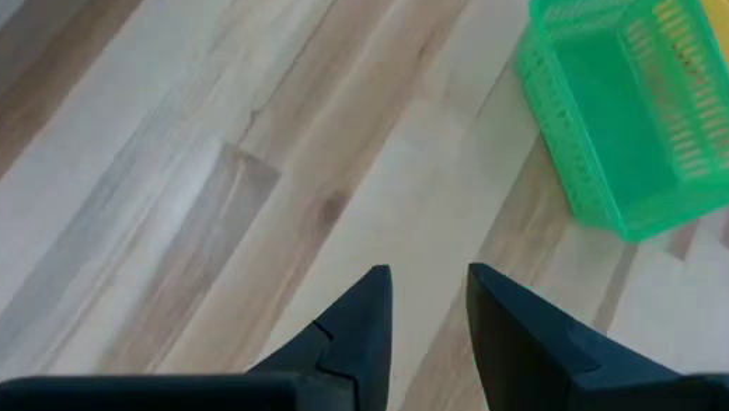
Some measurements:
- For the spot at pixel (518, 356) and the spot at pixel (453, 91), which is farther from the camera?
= spot at pixel (453, 91)
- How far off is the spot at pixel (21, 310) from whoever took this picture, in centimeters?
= 25.5
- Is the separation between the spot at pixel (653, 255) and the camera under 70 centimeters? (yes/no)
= Yes
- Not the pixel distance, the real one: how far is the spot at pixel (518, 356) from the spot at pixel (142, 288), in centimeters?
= 24.4
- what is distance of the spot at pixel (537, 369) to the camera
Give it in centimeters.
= 6.6
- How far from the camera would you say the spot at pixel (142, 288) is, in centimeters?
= 26.3
